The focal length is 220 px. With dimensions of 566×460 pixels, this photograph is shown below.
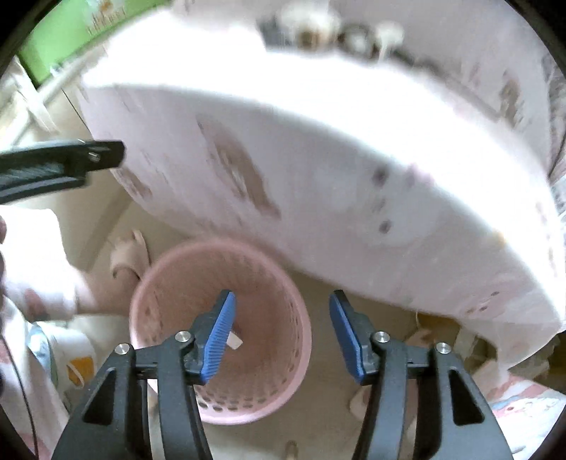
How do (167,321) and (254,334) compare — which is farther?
(254,334)

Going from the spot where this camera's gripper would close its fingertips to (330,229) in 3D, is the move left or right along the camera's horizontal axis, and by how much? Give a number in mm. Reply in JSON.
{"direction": "right", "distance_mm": 29}

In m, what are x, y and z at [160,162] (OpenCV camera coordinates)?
(-0.130, -0.081, 0.194)

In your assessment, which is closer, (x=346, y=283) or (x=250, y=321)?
(x=346, y=283)

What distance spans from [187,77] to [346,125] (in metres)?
0.093

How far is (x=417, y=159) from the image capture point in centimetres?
7.4

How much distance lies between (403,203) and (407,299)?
11.2cm

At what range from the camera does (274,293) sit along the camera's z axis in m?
0.332

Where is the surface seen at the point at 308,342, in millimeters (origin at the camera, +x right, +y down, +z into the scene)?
(30, 123, 236)

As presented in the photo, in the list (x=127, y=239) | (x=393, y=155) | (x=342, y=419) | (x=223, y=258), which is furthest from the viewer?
(x=127, y=239)

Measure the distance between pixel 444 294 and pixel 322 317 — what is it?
1.175ft

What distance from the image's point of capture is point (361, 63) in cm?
10.8

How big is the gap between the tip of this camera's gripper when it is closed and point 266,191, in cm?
6.9

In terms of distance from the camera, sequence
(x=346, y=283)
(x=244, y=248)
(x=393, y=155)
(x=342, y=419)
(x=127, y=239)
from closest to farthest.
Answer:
(x=393, y=155)
(x=346, y=283)
(x=244, y=248)
(x=342, y=419)
(x=127, y=239)

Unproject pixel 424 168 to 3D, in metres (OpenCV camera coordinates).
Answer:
(0.059, -0.029, 0.073)

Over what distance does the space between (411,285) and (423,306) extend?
42 mm

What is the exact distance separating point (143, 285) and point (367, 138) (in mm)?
297

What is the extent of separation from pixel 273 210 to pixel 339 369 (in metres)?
0.425

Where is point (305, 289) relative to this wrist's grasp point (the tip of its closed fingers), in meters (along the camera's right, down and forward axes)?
(0.048, 0.076, 0.342)

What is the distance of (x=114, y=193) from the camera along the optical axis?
454 mm

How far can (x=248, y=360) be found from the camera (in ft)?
1.315

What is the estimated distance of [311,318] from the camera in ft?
1.477

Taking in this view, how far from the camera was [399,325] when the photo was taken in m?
0.450

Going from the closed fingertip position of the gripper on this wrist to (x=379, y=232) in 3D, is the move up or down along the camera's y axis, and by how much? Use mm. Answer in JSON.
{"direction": "up", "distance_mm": 40}

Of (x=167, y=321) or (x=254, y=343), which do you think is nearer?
(x=167, y=321)

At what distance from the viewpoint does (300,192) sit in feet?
0.393

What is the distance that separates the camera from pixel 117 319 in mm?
412
